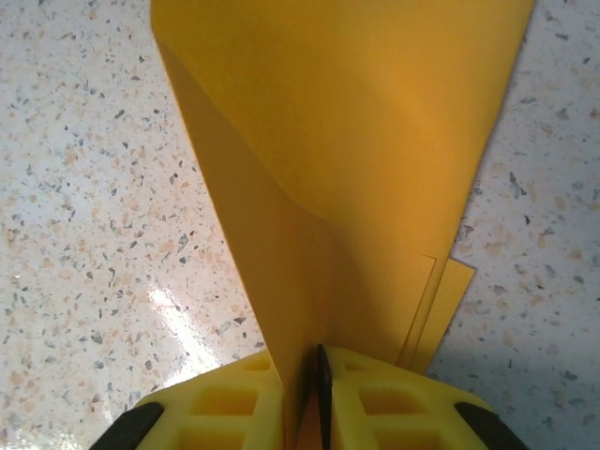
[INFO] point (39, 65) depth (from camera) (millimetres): 146
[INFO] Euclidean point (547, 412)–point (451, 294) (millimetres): 33
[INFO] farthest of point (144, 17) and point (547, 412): point (144, 17)
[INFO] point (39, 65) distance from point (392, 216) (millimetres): 151
